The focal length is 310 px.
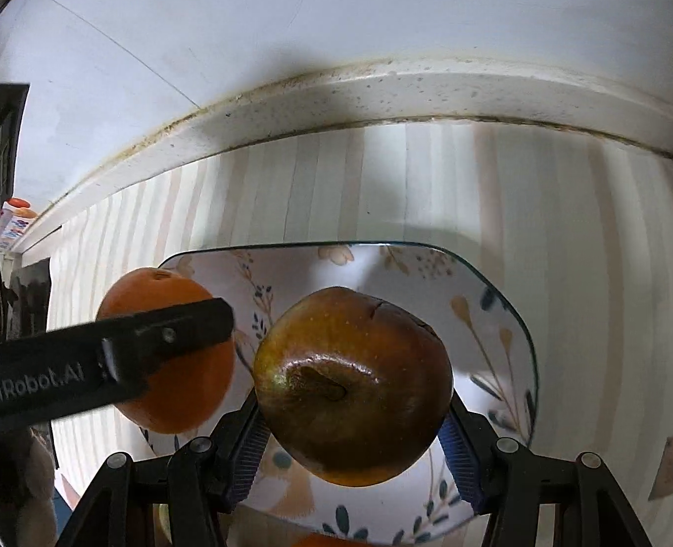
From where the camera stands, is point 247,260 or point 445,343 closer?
point 445,343

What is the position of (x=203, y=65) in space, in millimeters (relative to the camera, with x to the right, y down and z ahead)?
(-87, -137, 151)

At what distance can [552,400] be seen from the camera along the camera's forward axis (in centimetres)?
12.4

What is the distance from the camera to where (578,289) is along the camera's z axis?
0.13 m

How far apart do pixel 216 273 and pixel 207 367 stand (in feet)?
0.30

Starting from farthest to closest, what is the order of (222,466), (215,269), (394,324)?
1. (215,269)
2. (394,324)
3. (222,466)

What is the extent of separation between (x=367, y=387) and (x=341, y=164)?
0.508ft

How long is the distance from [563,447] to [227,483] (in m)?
0.17

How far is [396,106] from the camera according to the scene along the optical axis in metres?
0.18

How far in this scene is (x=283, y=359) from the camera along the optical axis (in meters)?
0.09

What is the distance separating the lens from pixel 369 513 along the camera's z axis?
0.13 meters

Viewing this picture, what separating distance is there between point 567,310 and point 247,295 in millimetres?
188

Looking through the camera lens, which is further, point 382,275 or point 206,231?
point 206,231

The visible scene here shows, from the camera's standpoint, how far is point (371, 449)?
77mm

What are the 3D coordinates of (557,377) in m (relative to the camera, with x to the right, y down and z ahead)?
(0.118, 0.053, 0.125)

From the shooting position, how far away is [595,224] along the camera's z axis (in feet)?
0.43

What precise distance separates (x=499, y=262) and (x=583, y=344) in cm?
6.8

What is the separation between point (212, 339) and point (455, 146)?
170 mm

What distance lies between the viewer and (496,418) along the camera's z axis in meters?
0.12

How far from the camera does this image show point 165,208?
252 millimetres

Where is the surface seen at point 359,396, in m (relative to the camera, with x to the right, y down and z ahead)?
(0.006, 0.034, 0.079)

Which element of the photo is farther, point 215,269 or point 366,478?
point 215,269

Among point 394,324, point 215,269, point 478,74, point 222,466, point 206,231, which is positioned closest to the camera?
point 222,466
